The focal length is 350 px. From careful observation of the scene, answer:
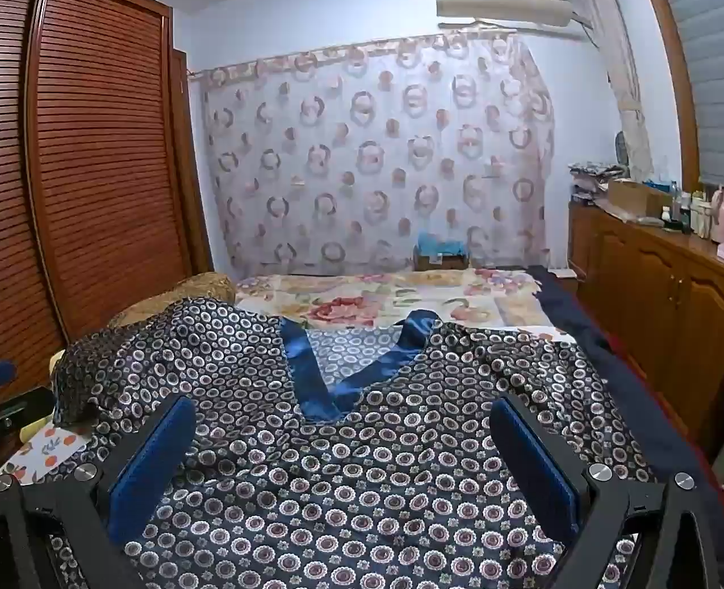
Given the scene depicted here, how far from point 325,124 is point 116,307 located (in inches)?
62.14

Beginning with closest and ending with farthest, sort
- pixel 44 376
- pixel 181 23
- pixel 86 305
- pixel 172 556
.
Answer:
1. pixel 172 556
2. pixel 44 376
3. pixel 86 305
4. pixel 181 23

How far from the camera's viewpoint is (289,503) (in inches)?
11.39

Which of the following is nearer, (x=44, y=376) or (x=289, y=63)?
(x=44, y=376)

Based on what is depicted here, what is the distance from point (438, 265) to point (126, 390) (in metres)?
1.688

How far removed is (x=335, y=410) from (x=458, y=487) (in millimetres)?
179

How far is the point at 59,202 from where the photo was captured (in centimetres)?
68.5

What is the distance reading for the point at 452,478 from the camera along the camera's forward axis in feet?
0.969

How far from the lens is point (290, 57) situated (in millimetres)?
1825

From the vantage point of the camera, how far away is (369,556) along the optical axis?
0.229 m

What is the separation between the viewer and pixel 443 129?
1.870m

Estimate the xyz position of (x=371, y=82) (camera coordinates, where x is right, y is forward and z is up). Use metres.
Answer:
(0.070, 1.832, 1.253)

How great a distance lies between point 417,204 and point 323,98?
86.2 cm

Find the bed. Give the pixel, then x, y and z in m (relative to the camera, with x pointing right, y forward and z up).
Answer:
(391, 297), at (0.104, 1.249, -0.009)

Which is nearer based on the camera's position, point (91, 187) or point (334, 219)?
point (91, 187)

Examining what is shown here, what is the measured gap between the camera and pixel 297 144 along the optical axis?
2013 millimetres

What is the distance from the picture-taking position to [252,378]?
1.566ft

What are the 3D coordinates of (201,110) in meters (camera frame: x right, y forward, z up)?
(-1.080, 2.014, 1.278)
